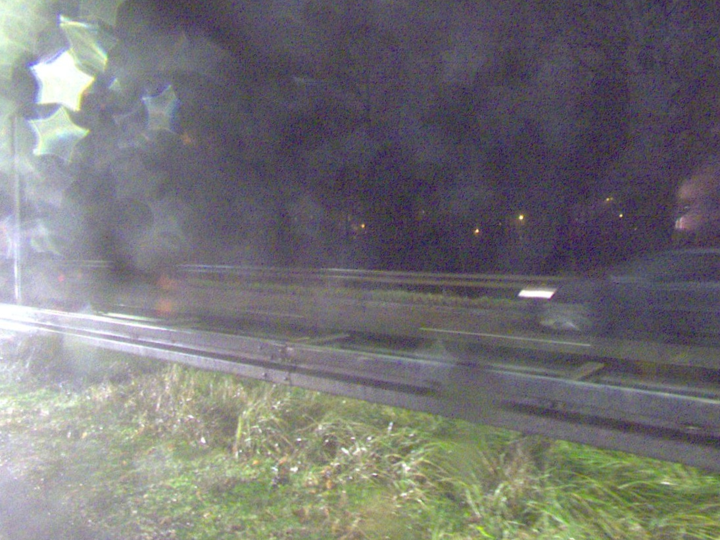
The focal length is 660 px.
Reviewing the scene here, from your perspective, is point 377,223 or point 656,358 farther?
point 377,223

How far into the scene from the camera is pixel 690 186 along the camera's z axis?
19.1m

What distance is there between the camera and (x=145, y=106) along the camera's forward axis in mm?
61578

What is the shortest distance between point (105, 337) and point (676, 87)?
65.1ft

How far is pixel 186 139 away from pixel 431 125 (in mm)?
19947

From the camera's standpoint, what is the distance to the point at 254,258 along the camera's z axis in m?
28.4

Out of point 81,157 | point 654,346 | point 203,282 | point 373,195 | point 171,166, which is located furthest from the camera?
point 81,157

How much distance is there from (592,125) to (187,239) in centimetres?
2019

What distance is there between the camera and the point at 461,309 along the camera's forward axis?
15315 millimetres

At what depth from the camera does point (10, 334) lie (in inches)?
320

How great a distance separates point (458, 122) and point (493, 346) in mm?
25541

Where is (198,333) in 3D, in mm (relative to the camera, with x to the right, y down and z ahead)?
(-1533, 580, 6243)

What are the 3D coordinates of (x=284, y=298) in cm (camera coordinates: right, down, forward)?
(-221, 81, 1916)

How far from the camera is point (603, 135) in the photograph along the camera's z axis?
28.6 meters

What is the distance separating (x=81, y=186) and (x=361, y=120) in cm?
2148

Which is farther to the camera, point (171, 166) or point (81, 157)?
point (81, 157)

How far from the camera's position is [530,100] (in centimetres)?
2866

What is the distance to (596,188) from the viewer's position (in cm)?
3196

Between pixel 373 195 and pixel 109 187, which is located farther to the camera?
pixel 373 195

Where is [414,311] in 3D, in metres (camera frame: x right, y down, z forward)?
(1.32, 0.98, 16.10)

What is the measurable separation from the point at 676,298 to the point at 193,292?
16203mm

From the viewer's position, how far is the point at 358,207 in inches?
1873

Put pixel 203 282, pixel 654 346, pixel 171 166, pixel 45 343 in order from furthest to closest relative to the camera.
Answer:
pixel 171 166, pixel 203 282, pixel 654 346, pixel 45 343
